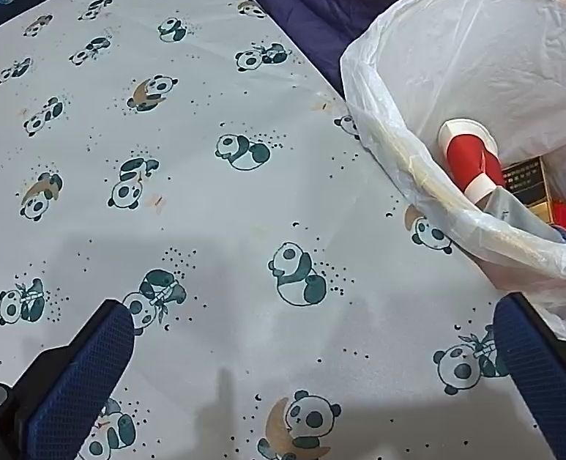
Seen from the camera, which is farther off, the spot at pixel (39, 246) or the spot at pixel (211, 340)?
The spot at pixel (39, 246) is the farther one.
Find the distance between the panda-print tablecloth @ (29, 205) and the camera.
Looks like 10.0 inches.
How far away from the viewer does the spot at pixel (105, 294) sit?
The depth is 8.5 inches.
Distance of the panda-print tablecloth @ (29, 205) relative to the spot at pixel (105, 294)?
The distance is about 3.6 inches.
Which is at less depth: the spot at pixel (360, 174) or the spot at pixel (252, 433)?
The spot at pixel (252, 433) is closer to the camera.
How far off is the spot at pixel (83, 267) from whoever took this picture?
Roughly 8.9 inches.
